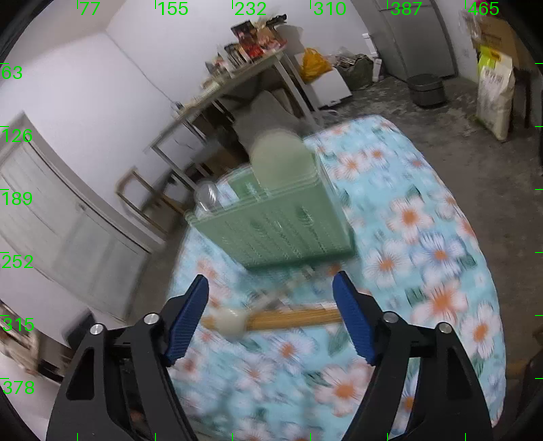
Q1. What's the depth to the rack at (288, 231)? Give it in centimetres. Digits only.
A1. 24.3

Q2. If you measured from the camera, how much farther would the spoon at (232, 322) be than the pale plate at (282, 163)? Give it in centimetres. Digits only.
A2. 4.2

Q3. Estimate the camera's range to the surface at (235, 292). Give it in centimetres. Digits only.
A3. 32.5

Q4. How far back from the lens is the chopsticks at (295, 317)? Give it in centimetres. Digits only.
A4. 24.3

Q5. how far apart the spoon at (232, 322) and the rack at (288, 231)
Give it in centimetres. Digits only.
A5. 15.3

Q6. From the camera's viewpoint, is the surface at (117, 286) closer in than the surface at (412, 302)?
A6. No.

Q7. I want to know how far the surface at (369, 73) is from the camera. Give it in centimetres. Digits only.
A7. 147.9

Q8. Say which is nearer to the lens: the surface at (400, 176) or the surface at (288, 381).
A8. surface at (288, 381)

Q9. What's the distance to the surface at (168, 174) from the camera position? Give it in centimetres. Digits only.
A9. 166.5

